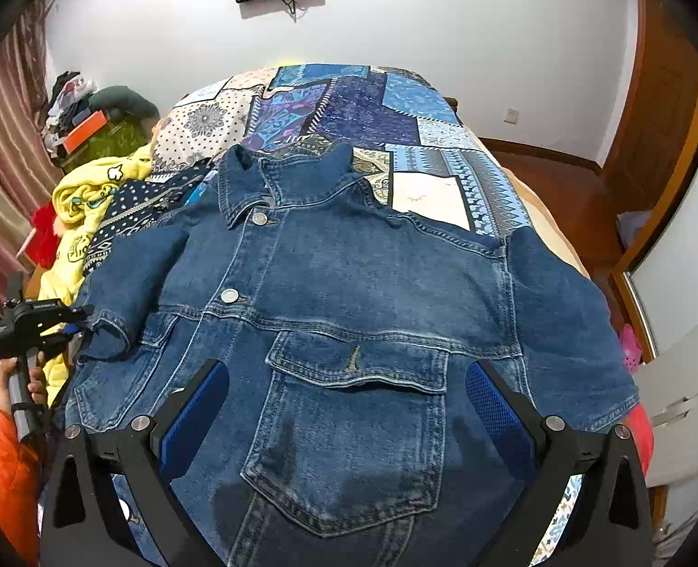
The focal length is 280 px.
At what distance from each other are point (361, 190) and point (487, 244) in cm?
14.7

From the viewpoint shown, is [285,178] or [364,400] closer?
[364,400]

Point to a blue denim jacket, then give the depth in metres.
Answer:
(354, 275), 0.255 metres

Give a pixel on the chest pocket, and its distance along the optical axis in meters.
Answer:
(350, 439), 0.151 meters

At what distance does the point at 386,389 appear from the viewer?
18.0cm

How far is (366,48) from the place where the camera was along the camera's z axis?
1.024 metres

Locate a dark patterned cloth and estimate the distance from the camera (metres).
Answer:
[126,216], 0.375 metres

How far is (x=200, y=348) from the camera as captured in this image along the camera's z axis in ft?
0.659

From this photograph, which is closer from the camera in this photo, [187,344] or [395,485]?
[395,485]

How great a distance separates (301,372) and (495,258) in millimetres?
202

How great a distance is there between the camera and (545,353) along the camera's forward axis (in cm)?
18.0

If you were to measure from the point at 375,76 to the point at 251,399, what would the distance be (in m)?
0.711

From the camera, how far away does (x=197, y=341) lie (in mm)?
205

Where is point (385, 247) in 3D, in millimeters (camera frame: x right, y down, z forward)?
(37, -36, 280)

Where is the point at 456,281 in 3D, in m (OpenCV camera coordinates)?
(0.097, -0.002, 0.240)

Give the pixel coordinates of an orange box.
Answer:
(83, 132)

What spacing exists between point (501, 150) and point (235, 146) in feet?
5.612

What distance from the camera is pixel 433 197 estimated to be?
0.330m

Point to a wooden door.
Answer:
(659, 134)

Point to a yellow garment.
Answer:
[81,202]

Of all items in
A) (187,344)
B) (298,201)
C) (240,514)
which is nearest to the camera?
(240,514)

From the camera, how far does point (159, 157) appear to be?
1.599 ft

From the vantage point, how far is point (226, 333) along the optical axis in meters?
0.212
